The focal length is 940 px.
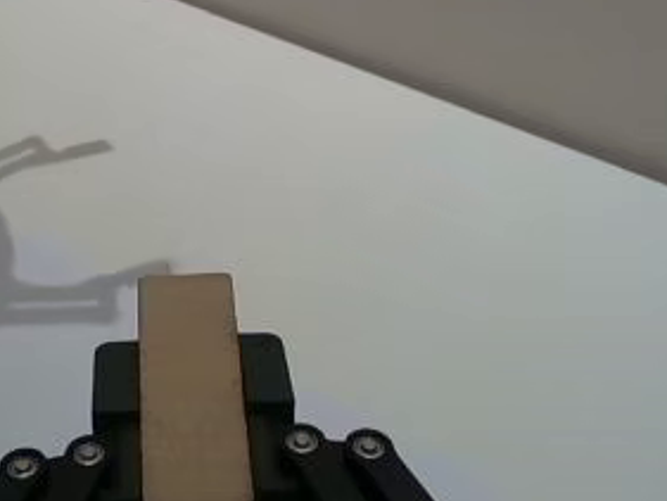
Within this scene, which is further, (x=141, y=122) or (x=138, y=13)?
(x=138, y=13)

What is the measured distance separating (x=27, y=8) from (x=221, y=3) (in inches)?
4.41

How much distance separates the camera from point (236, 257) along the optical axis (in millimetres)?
374

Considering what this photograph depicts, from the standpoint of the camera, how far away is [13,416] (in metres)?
0.306

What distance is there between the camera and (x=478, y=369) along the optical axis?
350 millimetres

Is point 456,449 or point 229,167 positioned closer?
point 456,449

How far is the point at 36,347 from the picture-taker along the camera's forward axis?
328mm

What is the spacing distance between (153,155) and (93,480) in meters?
0.288

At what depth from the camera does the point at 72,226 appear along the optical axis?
14.77 inches

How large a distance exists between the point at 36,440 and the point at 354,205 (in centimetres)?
16.8

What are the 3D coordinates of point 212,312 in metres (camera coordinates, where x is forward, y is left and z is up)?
(0.163, 0.021, -0.011)

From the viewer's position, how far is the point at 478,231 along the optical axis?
0.400 meters

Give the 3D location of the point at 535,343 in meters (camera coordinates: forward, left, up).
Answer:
(0.361, -0.071, -0.032)

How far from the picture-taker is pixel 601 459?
0.331 meters

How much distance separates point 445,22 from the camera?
453 mm

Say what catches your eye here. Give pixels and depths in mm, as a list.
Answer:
- stamp (191,409): 153 mm

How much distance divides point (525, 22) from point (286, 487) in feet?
1.088

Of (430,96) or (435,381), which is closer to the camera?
(435,381)
